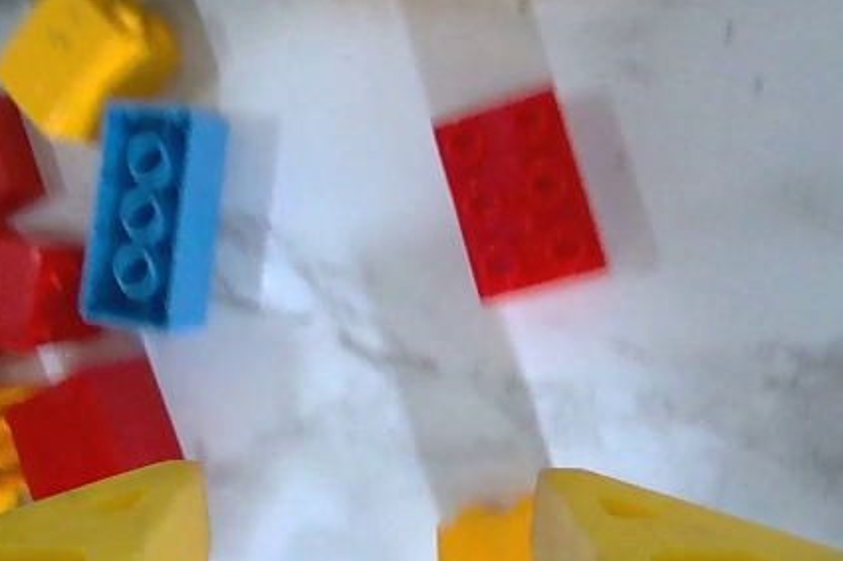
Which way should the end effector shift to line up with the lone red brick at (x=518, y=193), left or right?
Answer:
Right
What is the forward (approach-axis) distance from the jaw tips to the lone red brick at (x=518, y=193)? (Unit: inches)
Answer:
Around 4.1 in
